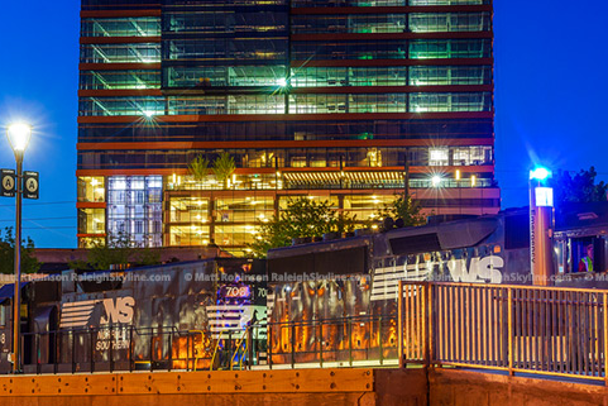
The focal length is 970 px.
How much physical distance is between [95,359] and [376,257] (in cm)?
818

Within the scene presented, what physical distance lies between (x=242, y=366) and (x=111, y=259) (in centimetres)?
6158

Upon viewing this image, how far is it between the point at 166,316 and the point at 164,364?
4.32 ft

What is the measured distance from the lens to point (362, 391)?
41.8 feet

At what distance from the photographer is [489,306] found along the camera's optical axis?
13.3 m

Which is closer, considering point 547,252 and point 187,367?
point 547,252

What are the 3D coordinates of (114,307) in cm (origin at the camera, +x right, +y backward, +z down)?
(-440, -2256, 245)

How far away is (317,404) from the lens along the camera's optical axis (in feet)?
43.4

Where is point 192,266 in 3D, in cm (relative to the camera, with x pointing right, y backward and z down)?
(-239, -2089, 137)

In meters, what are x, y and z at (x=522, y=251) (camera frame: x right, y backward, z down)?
(3.64, -15.95, 0.80)

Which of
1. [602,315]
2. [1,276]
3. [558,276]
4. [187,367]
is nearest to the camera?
[602,315]

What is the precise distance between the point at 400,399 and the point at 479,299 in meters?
1.80

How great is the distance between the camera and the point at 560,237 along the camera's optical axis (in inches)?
634

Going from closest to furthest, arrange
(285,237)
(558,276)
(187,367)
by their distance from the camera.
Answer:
(558,276) < (187,367) < (285,237)

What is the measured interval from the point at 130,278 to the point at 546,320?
1215 cm

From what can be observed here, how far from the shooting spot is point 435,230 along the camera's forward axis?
55.2 ft

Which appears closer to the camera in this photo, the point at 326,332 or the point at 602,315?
the point at 602,315

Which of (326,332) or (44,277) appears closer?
(326,332)

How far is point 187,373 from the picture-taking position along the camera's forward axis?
1473 cm

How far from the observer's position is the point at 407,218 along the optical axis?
6169 cm

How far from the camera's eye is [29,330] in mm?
24363

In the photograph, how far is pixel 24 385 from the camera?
1674cm

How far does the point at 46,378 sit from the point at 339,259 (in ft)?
18.7
